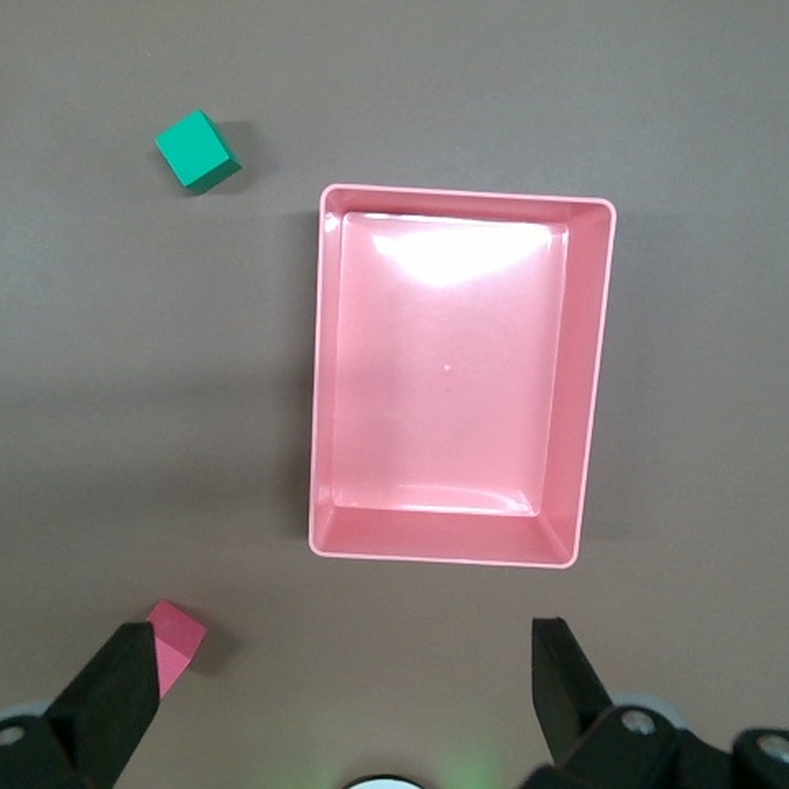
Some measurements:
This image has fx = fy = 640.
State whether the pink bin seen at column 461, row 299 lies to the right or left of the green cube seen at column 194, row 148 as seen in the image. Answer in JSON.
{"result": "right"}
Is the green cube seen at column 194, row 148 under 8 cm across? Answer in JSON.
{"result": true}
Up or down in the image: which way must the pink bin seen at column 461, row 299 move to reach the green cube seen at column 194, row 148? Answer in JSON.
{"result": "up"}
